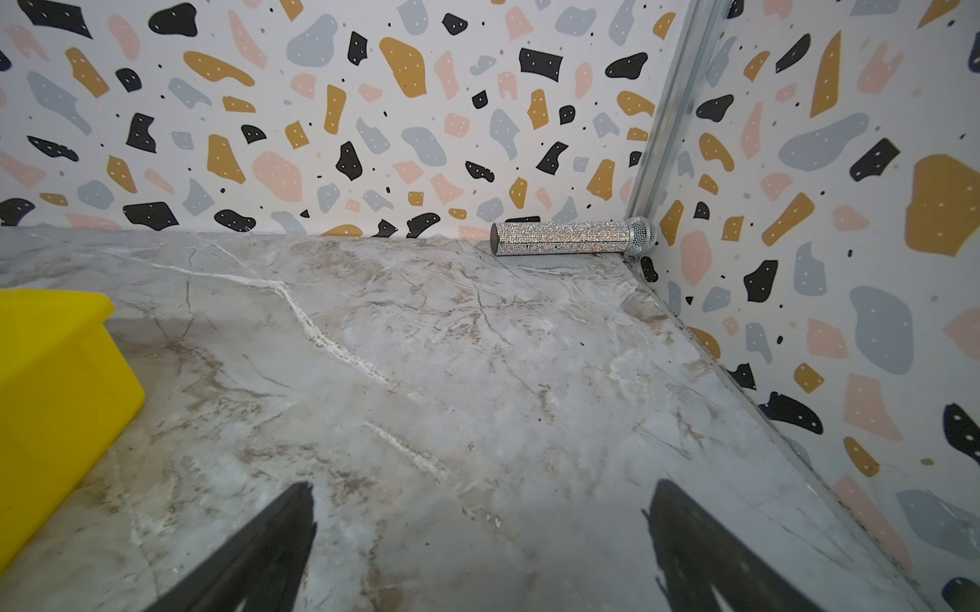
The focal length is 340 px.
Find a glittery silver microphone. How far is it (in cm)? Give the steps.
Position in the image: (628, 236)
Edges: (490, 236), (656, 236)
Span in pixels = 656 − 490 = 166 px
Real span ≈ 22.6 cm
Depth = focal length × real span ÷ span in pixels = 340 × 22.6 ÷ 166 = 46.3 cm
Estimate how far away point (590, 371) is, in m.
0.293
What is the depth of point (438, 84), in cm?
40.7
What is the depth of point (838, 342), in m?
0.276
